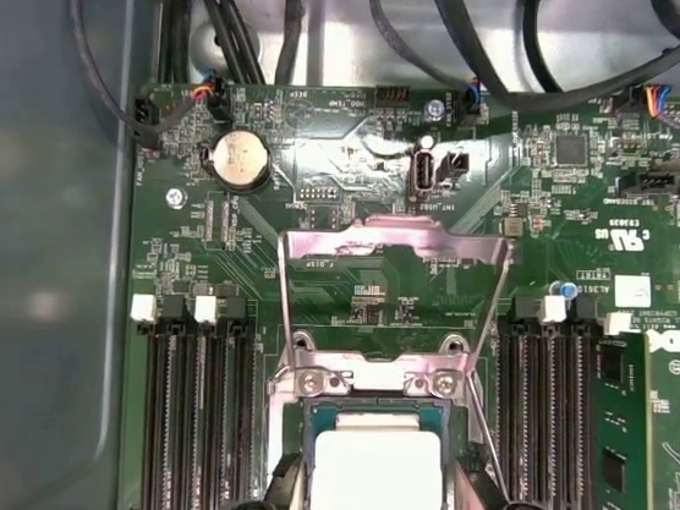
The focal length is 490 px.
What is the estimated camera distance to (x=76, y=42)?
14.6cm

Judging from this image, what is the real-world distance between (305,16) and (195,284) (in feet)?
0.392

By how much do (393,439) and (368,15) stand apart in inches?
6.60

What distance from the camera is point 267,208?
0.181m

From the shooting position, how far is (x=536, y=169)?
182 mm

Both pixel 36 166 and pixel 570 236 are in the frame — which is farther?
pixel 570 236

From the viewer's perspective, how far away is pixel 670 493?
16.9 centimetres

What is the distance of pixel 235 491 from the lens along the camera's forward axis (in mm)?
168

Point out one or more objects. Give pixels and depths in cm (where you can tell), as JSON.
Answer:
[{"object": "motherboard", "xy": [549, 217], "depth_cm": 18.0}, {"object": "metal load plate", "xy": [390, 247]}]

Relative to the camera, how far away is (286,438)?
0.558ft

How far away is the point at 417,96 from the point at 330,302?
0.085 m

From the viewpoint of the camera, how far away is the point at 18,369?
0.123 m

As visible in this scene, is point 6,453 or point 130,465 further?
point 130,465

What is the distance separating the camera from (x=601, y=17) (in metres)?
0.202

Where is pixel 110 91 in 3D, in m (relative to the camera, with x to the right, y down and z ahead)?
(-0.079, -0.056, 0.169)

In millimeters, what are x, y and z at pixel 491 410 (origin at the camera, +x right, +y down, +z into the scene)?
(54, 56, 171)
